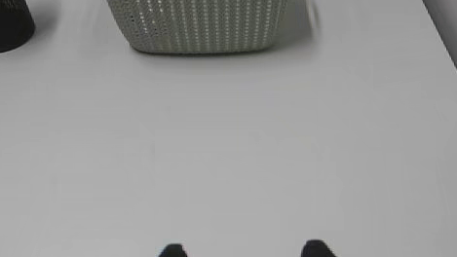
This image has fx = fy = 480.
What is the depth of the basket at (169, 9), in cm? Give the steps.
Physical size ≈ 18.2 cm
Opposite edges: (111, 9), (285, 9)
Size in the image = 285 - 111 = 174 px
Depth = focal length · physical size / size in the image = 480 · 18.2 / 174 = 50.2 cm
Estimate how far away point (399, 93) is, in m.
0.502
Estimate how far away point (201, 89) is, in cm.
50.6
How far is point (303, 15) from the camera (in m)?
0.595
